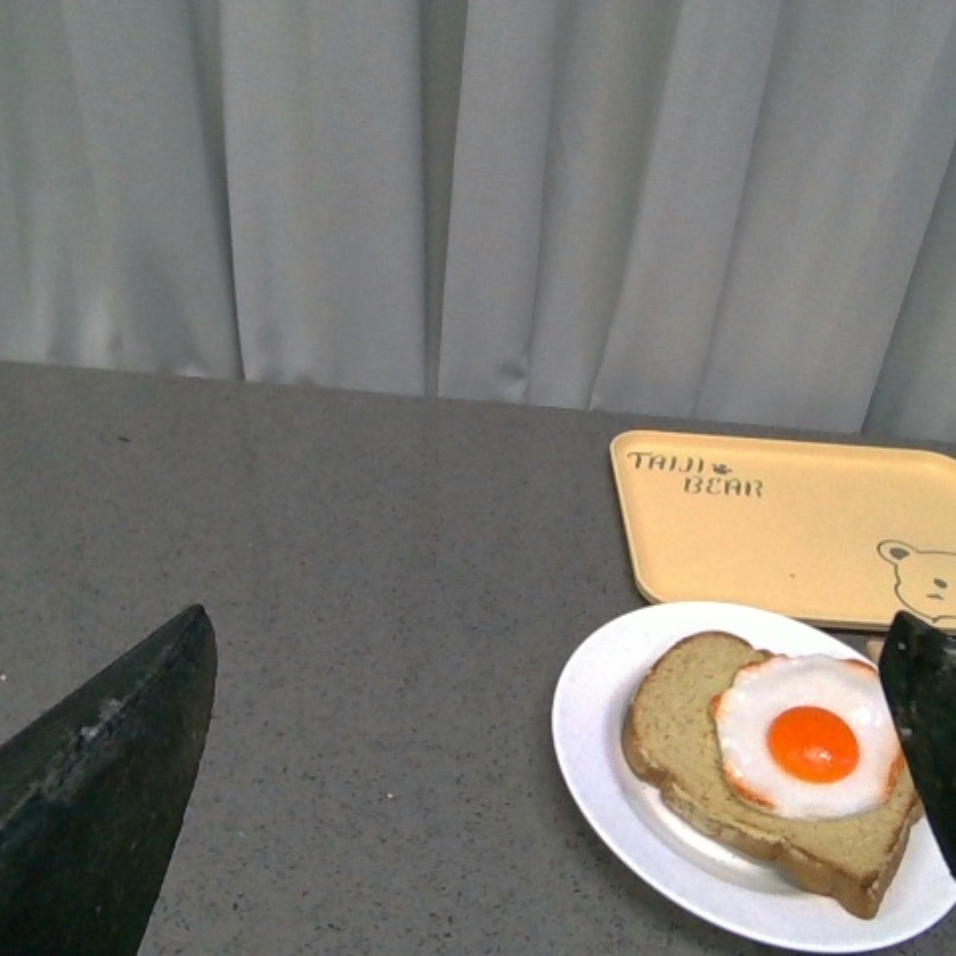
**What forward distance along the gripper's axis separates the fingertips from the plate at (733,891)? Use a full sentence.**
Looking down the gripper's axis, the fingertips are behind the plate at (733,891) by 12.9 cm.

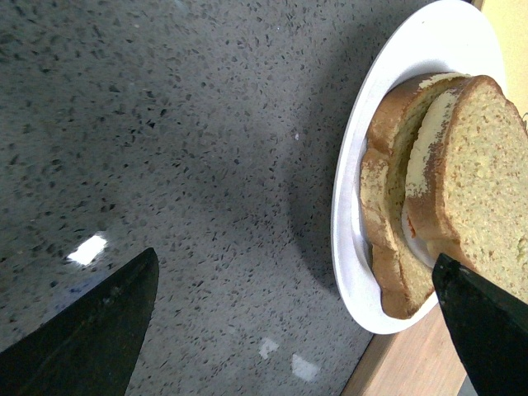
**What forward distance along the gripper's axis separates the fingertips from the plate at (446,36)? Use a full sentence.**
Looking down the gripper's axis, the fingertips are behind the plate at (446,36) by 12.3 cm.

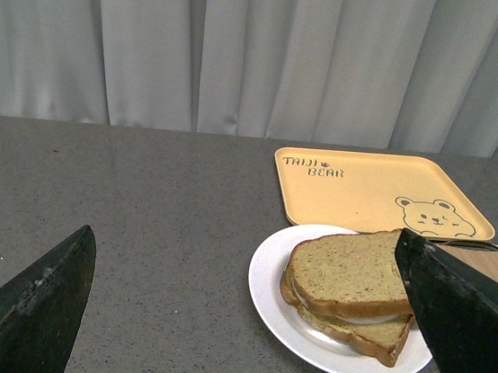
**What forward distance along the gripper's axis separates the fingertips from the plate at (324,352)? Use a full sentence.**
Looking down the gripper's axis, the fingertips are behind the plate at (324,352) by 12.9 cm.

